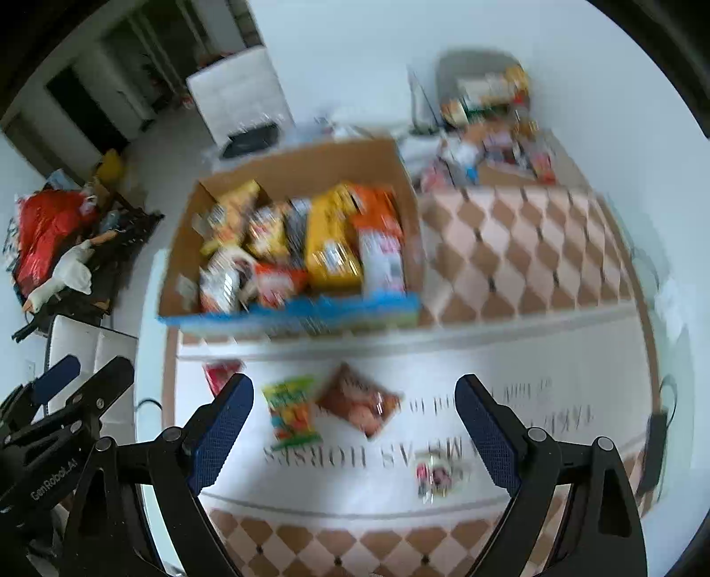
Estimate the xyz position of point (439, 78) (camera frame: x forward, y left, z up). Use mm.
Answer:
(728, -317, 831)

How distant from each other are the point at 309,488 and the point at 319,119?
1.144m

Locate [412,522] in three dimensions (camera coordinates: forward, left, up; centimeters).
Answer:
(26.2, -7.6, -28.4)

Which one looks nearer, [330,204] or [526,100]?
[330,204]

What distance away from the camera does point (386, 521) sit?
26.8 cm

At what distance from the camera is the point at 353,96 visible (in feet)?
2.690

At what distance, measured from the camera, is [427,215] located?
1.354 feet

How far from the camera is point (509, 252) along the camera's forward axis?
37.0 centimetres

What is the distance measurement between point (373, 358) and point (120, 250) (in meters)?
2.027

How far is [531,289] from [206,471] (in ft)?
1.395

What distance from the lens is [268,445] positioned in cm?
32.5

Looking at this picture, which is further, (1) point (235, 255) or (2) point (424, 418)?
(1) point (235, 255)

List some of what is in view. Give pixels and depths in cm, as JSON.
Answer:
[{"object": "green-and-orange candy bag", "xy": [290, 411], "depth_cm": 31.5}, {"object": "small sachet", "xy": [437, 477], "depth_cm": 28.1}, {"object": "brown packet", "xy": [359, 402], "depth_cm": 33.1}]

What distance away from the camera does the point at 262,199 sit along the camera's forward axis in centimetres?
44.1

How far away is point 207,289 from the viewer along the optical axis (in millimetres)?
361

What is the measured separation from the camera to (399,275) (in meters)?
0.364

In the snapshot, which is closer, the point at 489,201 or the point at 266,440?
the point at 266,440

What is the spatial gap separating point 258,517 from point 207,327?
284mm
